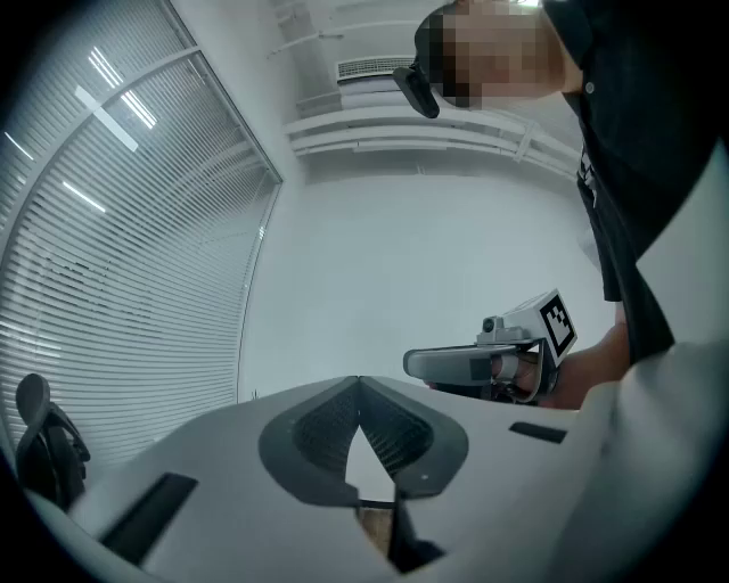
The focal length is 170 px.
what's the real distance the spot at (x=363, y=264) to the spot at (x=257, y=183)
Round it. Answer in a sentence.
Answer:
I get 37 inches.
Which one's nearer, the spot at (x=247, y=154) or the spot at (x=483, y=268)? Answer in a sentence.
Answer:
The spot at (x=247, y=154) is closer.
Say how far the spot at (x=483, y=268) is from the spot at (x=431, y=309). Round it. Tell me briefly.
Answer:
Around 21 inches, point to point.
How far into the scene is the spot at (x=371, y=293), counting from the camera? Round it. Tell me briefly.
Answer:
46 inches, roughly.
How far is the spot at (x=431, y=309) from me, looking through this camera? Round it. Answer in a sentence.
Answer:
The camera is 43 inches from the spot at (x=431, y=309).
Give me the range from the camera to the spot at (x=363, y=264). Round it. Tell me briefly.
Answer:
48 inches.
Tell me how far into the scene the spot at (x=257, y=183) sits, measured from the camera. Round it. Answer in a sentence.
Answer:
It's about 37 inches away.
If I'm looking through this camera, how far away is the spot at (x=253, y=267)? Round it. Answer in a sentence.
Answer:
It's roughly 39 inches from the lens.
